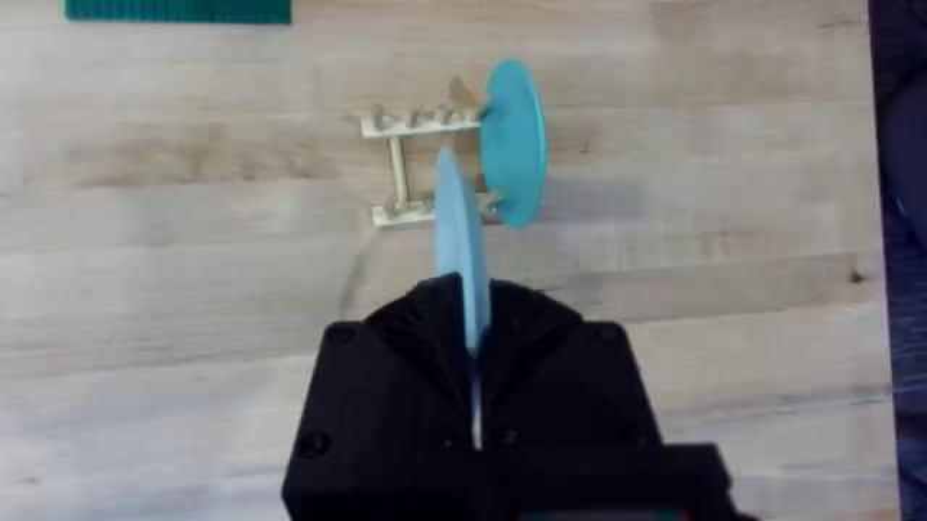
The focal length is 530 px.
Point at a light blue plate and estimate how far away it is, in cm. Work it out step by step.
Pixel: (513, 135)
Opposite edges: (514, 60), (514, 225)
Apparent size = 225 − 60 = 165 px
Actual size ≈ 10.9 cm
Distance from the camera = focal length × actual size ÷ apparent size = 530 × 10.9 ÷ 165 = 35.0 cm
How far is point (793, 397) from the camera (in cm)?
46.7
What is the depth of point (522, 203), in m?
0.35
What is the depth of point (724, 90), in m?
0.46
